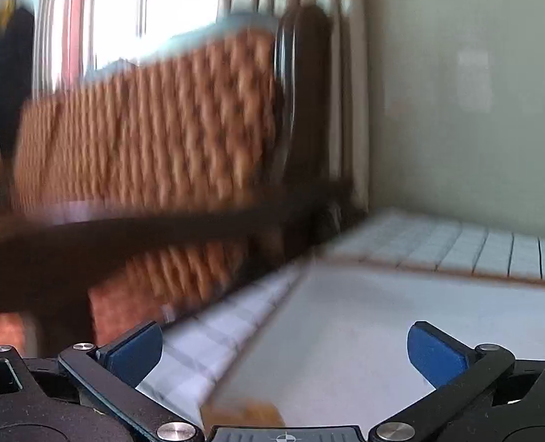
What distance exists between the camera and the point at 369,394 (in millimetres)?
222

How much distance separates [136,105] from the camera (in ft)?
2.749

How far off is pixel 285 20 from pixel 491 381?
0.638 m

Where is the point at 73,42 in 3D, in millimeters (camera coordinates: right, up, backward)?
(-990, 890, -1506)

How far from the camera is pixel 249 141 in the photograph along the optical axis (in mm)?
609

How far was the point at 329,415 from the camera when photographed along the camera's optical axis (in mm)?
207

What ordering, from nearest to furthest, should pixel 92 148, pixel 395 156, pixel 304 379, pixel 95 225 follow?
pixel 304 379 < pixel 95 225 < pixel 395 156 < pixel 92 148

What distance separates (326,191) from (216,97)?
27.1cm

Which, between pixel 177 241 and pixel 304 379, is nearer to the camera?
pixel 304 379

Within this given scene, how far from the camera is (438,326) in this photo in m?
0.288

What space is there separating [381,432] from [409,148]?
0.672m

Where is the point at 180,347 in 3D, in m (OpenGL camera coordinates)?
(-0.075, -0.102, -0.283)

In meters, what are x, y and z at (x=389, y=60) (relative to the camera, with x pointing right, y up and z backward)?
(0.221, 0.310, -0.643)

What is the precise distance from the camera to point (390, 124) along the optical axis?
0.672 meters

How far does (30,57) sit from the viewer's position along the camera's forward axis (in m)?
1.558

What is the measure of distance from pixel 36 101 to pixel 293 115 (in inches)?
53.90

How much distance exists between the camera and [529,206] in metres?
0.536

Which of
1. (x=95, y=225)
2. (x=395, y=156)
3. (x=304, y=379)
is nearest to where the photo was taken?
(x=304, y=379)

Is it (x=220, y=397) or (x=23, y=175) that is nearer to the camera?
(x=220, y=397)

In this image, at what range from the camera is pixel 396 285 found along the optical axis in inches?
12.62

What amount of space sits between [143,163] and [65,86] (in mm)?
798

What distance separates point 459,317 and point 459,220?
1.251ft
